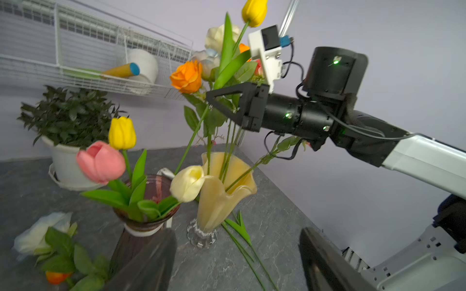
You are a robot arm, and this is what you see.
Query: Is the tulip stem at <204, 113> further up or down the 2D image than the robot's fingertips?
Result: up
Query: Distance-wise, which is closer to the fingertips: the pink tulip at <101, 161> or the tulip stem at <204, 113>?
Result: the pink tulip
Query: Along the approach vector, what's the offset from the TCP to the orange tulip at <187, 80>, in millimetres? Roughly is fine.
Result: around 278 mm
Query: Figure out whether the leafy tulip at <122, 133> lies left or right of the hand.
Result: left
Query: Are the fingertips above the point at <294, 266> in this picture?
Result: yes
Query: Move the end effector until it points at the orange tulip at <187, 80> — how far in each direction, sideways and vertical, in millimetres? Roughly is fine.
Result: 95 mm left; 46 mm up
